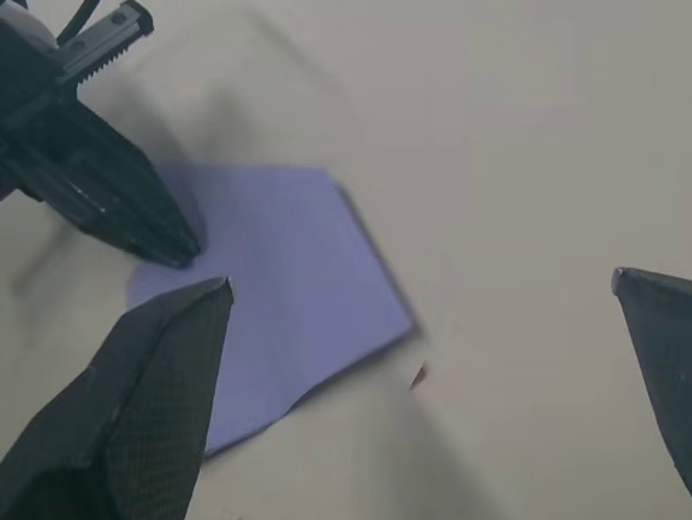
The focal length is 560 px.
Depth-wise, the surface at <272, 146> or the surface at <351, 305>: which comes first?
Measured from the camera, the closer of the surface at <272, 146> and the surface at <351, 305> is the surface at <351, 305>.

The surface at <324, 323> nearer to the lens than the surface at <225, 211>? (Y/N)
Y

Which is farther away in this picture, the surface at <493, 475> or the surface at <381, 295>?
Of the surface at <493, 475> and the surface at <381, 295>, the one farther from the camera is the surface at <381, 295>.

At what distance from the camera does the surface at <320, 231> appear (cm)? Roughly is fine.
The surface at <320, 231> is at a depth of 18 cm.

